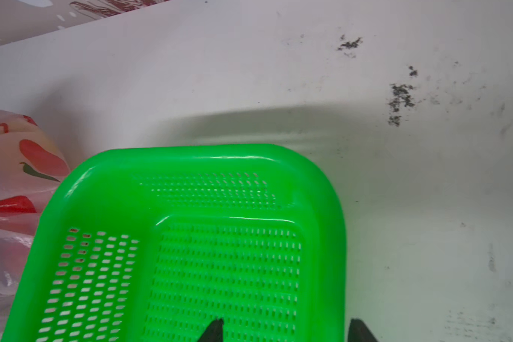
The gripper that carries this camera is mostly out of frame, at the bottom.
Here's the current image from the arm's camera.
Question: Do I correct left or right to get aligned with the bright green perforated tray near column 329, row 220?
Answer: right

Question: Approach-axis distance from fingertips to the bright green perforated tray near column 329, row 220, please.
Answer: 7.4cm

